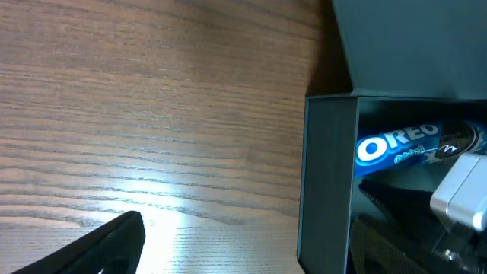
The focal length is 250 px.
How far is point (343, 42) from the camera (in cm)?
18.4
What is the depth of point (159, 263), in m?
0.25
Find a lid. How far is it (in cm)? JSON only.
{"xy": [415, 41], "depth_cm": 19.7}
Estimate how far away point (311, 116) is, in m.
0.24
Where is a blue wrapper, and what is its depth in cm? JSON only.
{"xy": [428, 143], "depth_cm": 23.0}
